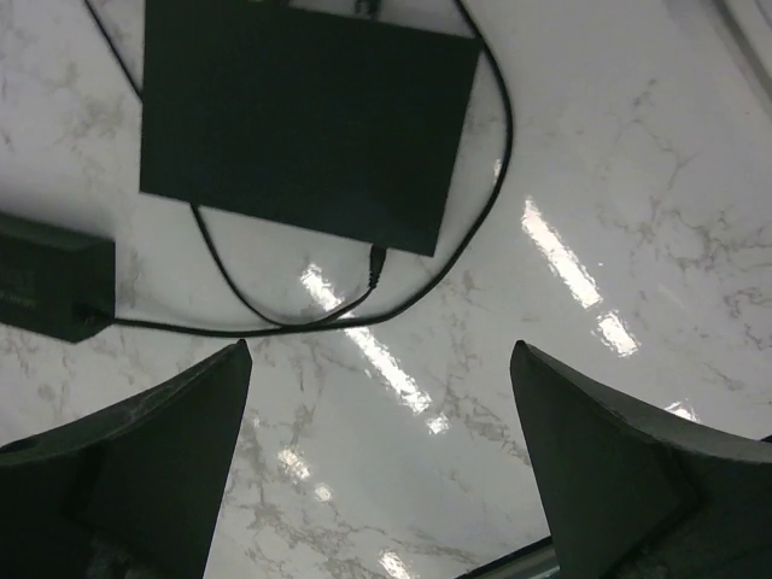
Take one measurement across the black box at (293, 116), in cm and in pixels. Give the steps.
Actual span ~ 15.6 cm
Edge pixels: (143, 87), (456, 148)
Span in the image = sqrt((456 - 143)**2 + (148 - 87)**2) = 319 px
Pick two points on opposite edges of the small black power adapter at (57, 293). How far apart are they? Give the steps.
Actual span ~ 6.6 cm
Edge pixels: (57, 227), (57, 338)
Span in the image = 338 - 227 = 111 px
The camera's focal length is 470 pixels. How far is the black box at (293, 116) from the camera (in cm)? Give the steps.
Distance from the camera = focal length * actual span / span in the image = 470 * 15.6 / 319 = 23.0 cm
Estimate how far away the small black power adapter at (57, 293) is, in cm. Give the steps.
Distance from the camera = focal length * actual span / span in the image = 470 * 6.6 / 111 = 27.9 cm
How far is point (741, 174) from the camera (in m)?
0.223
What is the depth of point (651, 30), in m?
0.211
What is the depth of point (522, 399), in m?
0.138
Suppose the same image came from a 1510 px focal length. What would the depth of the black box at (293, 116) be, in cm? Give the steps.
Distance from the camera = focal length * actual span / span in the image = 1510 * 15.6 / 319 = 73.8 cm
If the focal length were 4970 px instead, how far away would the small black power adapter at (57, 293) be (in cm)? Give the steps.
Distance from the camera = focal length * actual span / span in the image = 4970 * 6.6 / 111 = 295.5 cm
